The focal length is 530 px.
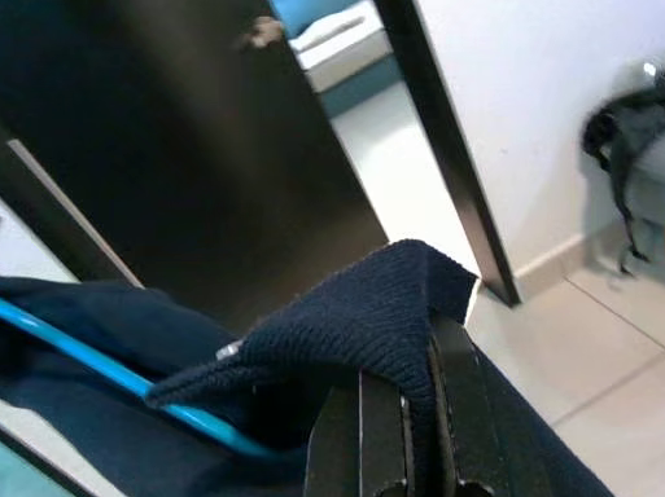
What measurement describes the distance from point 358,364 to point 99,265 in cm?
106.7

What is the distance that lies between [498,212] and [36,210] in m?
0.96

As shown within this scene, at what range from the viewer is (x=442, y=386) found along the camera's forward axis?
0.07m

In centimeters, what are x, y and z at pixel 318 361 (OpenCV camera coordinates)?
(-0.2, 1.7, 7.8)

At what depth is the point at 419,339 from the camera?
0.08 m

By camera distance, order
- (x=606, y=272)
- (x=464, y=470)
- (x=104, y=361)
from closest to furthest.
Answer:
(x=464, y=470) < (x=104, y=361) < (x=606, y=272)

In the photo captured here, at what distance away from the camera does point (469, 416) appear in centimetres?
7.1

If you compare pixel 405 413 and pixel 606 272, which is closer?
pixel 405 413

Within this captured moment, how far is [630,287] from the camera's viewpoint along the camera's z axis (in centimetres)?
117.1

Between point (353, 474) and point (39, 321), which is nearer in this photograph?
point (353, 474)

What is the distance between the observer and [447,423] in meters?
0.07

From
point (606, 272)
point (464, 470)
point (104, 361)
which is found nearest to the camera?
point (464, 470)

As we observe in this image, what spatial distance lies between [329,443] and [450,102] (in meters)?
1.12

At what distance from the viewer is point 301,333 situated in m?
0.08

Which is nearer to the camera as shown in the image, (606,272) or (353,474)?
(353,474)

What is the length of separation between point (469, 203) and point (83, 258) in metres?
0.83

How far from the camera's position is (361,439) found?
2.71 inches

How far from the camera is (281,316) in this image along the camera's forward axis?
0.08m

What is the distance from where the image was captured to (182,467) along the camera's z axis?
0.13 metres

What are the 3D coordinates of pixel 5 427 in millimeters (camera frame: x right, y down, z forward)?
(-650, 358, 1077)

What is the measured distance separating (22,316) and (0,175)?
914 mm

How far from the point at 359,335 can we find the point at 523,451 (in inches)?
1.07

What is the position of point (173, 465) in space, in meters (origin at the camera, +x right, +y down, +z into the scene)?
(-0.040, 0.055, 0.134)
